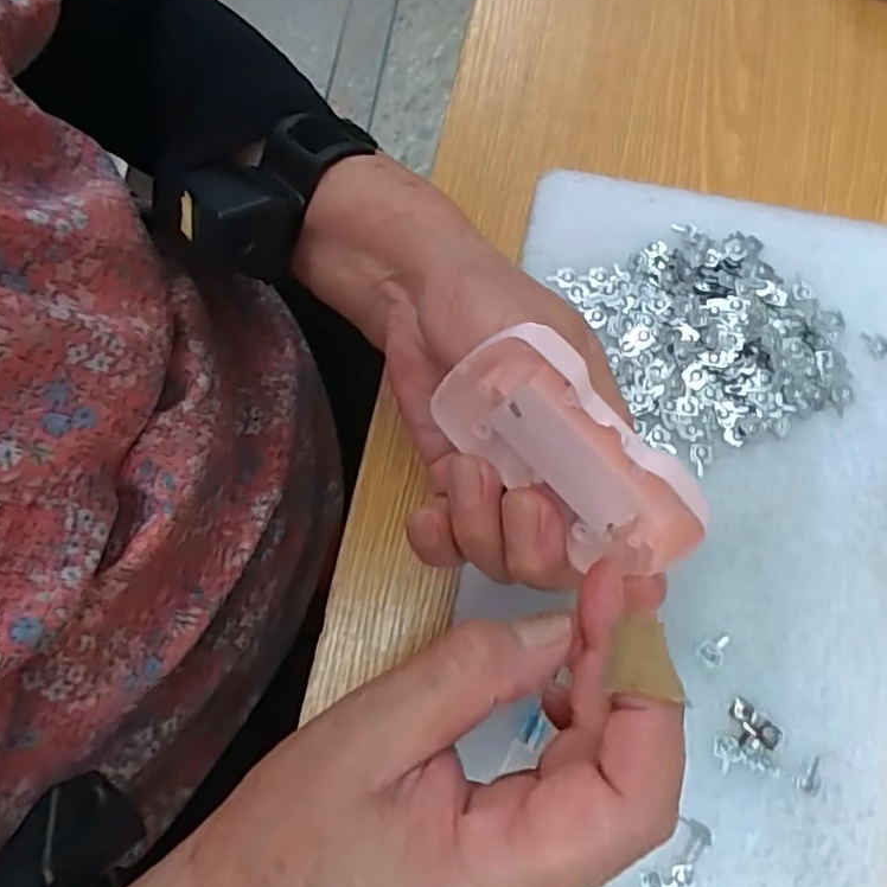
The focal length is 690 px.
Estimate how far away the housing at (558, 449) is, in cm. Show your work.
Edge pixels: (469, 353), (675, 561)
True size ≈ 9.3 cm
Apparent size = √((675 - 469)² + (561 - 353)²) = 293 px
Distance = focal length × true size / apparent size = 690 × 9.3 / 293 = 21.9 cm
